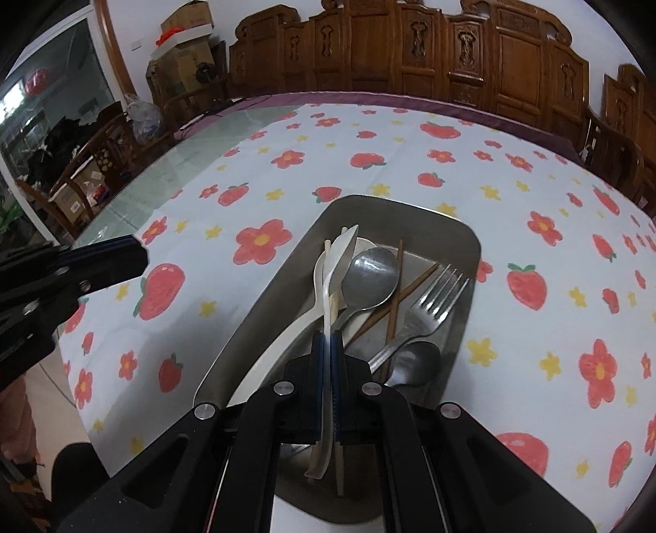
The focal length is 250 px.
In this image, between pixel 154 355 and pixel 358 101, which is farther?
pixel 358 101

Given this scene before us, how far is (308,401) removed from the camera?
0.08 meters

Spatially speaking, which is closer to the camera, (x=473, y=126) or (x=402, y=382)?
(x=402, y=382)

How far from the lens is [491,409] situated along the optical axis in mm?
134

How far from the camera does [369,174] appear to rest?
0.31 meters

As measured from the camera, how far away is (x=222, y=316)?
0.712 feet

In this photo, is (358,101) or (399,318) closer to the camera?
(399,318)

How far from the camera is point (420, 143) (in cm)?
35.6

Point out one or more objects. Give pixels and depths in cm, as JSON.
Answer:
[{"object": "metal tray", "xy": [443, 222], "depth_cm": 17.6}, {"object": "fork", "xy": [431, 304], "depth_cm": 18.6}, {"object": "metal spoon", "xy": [369, 275], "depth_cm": 18.0}, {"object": "white spoon", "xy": [283, 349], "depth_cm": 15.7}, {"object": "small spoon", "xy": [414, 361], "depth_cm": 16.1}]

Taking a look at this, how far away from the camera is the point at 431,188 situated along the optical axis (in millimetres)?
280

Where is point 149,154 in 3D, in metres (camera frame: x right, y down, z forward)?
(-1.153, -0.794, 1.203)

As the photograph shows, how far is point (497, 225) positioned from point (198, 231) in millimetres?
366

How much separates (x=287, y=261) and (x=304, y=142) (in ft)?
1.10

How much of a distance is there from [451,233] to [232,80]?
6.339 ft

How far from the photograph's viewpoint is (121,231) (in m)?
0.37

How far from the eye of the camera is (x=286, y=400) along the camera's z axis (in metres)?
0.07

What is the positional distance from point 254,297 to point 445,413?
0.19 meters

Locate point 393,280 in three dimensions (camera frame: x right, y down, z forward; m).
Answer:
(0.048, 0.003, 0.177)
